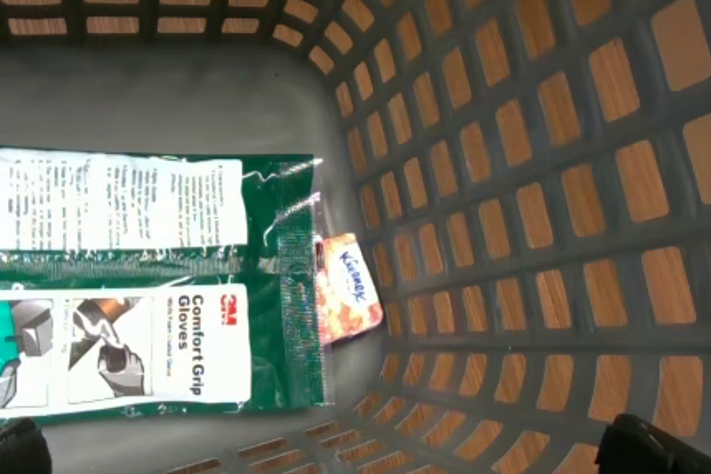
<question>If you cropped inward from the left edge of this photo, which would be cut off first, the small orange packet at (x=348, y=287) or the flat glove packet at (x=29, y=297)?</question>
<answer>The flat glove packet.</answer>
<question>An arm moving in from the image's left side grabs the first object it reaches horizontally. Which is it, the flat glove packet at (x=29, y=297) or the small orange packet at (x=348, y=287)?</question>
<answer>The flat glove packet.</answer>
